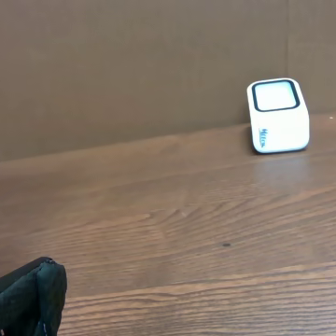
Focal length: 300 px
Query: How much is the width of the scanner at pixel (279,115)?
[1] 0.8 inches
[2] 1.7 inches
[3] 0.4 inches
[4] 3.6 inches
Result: [4]
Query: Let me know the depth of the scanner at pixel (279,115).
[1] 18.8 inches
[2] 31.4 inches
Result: [1]
